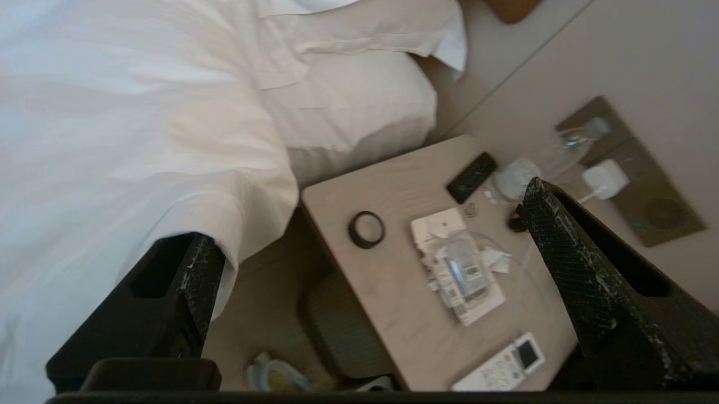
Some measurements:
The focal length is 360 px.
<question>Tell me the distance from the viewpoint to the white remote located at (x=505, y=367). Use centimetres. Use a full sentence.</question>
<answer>Measured from the camera, the white remote located at (x=505, y=367) is 48.6 cm away.</answer>
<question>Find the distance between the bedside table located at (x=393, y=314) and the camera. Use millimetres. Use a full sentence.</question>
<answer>Relative to the camera, the bedside table located at (x=393, y=314) sits at a depth of 477 mm.</answer>
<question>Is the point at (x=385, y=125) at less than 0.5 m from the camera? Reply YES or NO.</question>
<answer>NO</answer>
